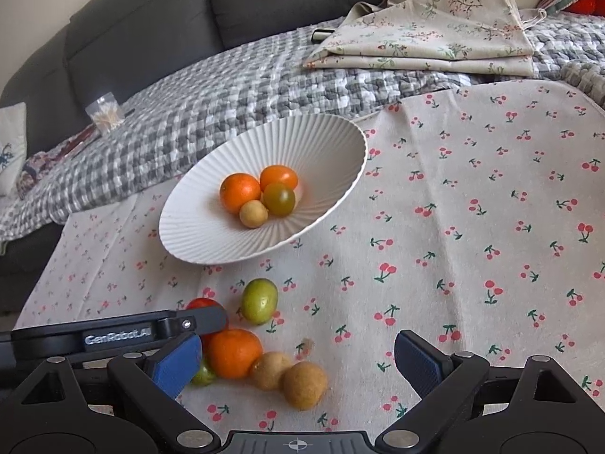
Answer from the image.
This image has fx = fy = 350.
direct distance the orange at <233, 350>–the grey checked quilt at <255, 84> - 40.1 cm
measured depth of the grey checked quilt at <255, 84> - 47.2 cm
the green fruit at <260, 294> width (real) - 2.6 cm
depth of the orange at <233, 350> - 21.7 cm
